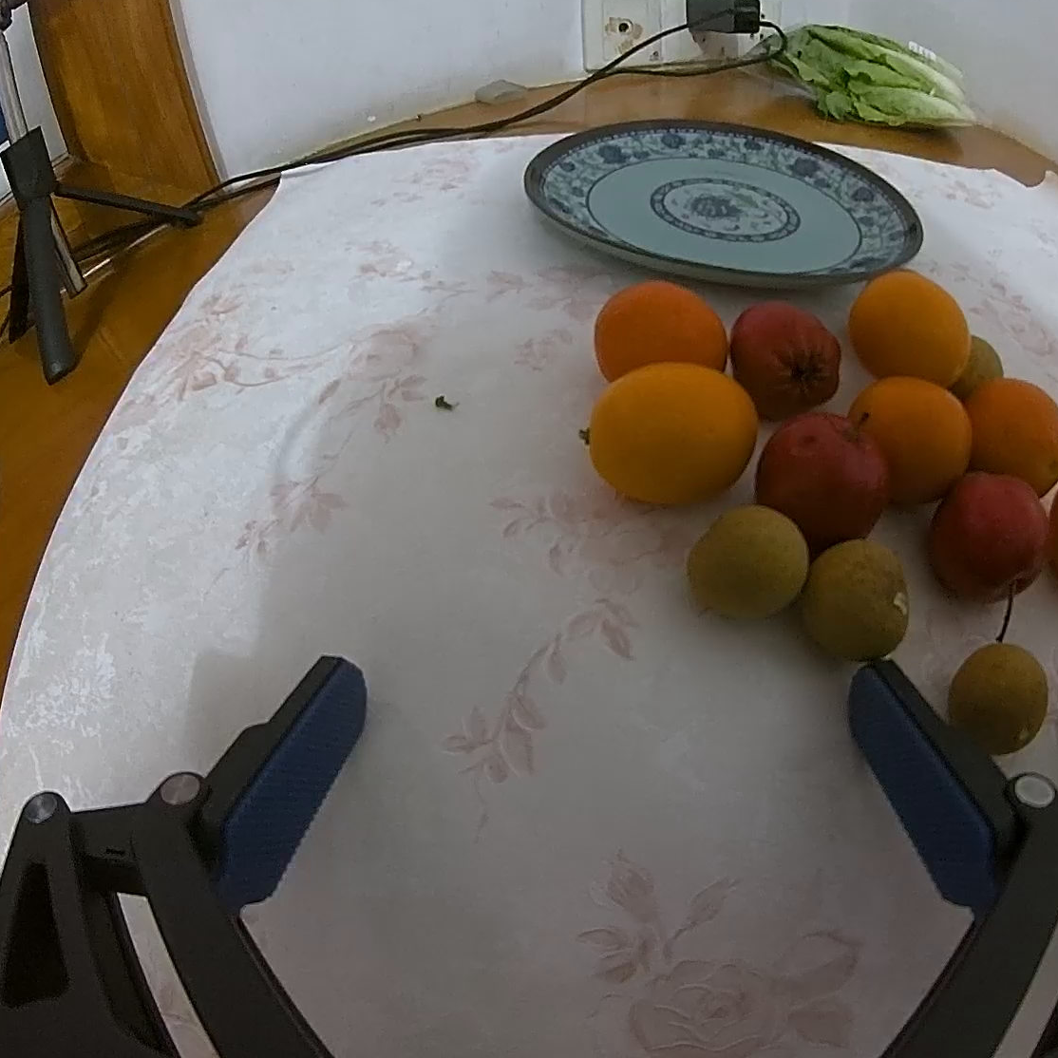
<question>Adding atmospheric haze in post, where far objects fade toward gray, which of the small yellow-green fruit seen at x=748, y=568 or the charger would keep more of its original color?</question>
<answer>the small yellow-green fruit</answer>
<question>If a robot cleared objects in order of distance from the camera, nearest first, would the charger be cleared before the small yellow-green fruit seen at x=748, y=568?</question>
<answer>no</answer>
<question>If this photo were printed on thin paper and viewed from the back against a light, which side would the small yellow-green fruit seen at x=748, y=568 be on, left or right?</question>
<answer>left</answer>
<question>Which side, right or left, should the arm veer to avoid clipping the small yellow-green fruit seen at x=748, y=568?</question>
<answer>left</answer>
